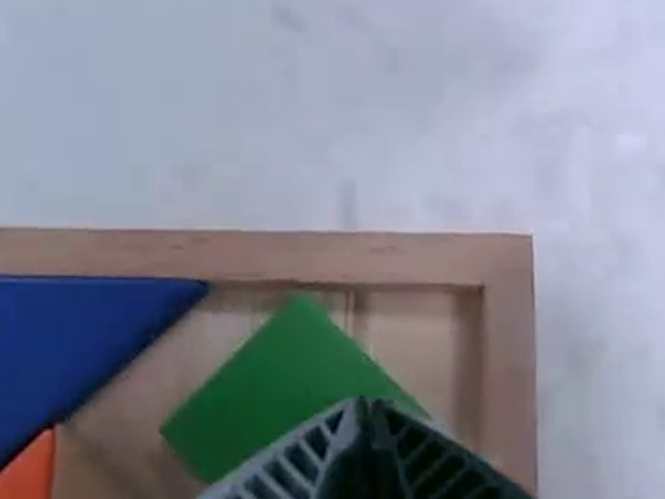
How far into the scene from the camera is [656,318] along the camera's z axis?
0.526 ft

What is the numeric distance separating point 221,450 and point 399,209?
0.06 meters

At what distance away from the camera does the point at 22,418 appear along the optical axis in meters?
0.16

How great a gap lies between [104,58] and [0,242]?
0.04 metres

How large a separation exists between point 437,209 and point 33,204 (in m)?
0.08

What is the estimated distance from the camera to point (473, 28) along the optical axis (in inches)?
7.33

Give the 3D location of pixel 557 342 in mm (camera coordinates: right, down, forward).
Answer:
(45, 19, 160)

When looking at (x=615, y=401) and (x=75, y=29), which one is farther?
(x=75, y=29)

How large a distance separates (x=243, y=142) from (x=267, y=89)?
1.4cm

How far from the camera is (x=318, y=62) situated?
0.19 meters

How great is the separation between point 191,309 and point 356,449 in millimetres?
63

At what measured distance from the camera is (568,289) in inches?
6.45

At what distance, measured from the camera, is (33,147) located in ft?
0.59

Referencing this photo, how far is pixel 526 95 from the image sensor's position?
0.588 ft

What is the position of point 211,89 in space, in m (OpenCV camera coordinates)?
(-0.026, -0.035, 0.186)

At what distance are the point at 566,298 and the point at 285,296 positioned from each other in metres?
0.06

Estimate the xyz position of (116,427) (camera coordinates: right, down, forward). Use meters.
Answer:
(-0.041, 0.034, 0.162)

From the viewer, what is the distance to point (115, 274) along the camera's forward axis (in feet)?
0.56

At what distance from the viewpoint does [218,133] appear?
18.3cm
